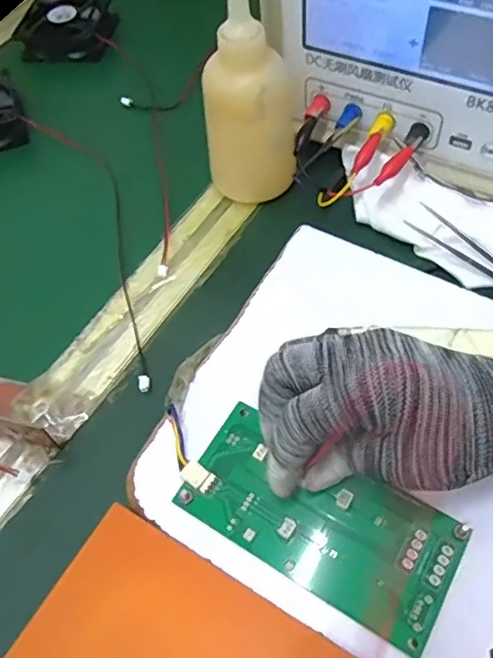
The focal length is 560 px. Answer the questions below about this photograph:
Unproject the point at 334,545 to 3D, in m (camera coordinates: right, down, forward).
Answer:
(0.043, 0.106, 0.268)

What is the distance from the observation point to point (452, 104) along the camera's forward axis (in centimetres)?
35.5

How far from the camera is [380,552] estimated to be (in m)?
0.264

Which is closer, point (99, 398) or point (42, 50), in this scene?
point (99, 398)

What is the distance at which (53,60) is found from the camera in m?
0.551

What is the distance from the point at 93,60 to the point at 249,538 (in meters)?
0.472

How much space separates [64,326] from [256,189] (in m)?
0.260

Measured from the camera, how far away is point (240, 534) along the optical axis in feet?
0.899

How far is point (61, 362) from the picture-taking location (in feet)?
1.171

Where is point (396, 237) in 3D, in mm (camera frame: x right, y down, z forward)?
(103, -63, 381)

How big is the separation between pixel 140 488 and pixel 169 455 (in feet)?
0.073

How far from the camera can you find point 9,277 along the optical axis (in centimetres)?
53.1

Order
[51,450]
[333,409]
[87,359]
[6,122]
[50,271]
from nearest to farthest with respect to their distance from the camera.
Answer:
[333,409] < [51,450] < [87,359] < [6,122] < [50,271]

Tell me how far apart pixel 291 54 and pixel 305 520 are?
1.012 ft

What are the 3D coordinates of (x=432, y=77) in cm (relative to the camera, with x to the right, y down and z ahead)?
(11.7, -15.8, 34.9)

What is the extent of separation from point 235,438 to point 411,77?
0.253 metres

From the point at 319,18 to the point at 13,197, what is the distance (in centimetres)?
32.5

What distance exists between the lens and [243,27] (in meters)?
0.332

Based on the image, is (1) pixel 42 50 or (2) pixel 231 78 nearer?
(2) pixel 231 78

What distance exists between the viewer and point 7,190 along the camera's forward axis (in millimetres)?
528

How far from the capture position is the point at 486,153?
36.7 cm

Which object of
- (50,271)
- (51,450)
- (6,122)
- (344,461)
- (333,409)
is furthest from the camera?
(50,271)

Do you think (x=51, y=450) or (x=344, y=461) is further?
(x=51, y=450)
